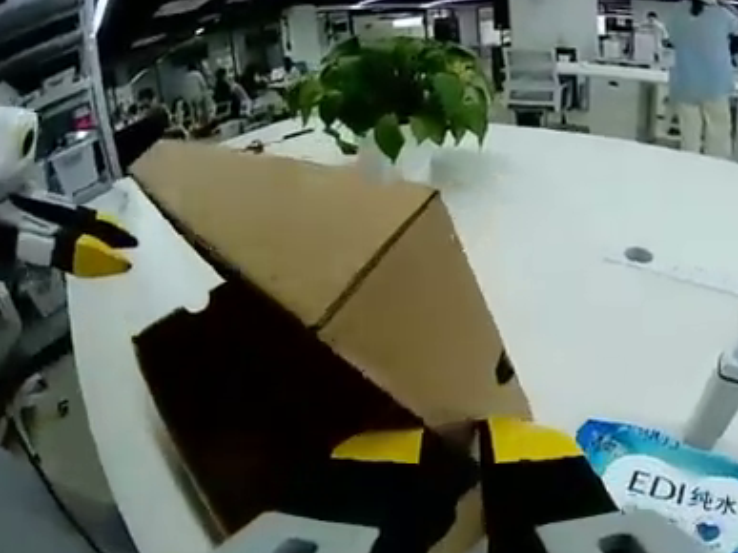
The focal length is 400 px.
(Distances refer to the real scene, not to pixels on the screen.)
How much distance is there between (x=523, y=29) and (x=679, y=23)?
3679mm

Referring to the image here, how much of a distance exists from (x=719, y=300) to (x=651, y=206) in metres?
0.256

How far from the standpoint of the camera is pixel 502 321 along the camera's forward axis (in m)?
0.387

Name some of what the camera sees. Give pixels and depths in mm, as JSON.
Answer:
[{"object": "white bottle", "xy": [727, 374], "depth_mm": 167}, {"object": "blue soft wipes pack", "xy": [702, 502], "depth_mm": 144}]

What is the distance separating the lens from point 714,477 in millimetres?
154

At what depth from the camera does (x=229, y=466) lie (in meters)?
0.277

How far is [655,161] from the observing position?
2.232ft

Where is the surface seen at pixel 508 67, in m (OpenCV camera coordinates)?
(1.113, -1.766, 2.909)

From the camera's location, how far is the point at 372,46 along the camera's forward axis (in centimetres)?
55.8

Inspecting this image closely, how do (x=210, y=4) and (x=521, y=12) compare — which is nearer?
(x=521, y=12)

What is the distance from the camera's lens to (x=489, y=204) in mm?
624

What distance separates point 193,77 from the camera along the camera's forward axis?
5.484 metres

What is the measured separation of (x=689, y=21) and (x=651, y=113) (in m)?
1.121

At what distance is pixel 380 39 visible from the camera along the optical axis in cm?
56.8

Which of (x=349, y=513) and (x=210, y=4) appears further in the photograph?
(x=210, y=4)

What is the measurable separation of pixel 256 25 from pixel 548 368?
7015 mm

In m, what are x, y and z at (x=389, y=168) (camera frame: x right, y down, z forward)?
(0.035, -0.193, 0.707)

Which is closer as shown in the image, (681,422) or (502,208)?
(681,422)
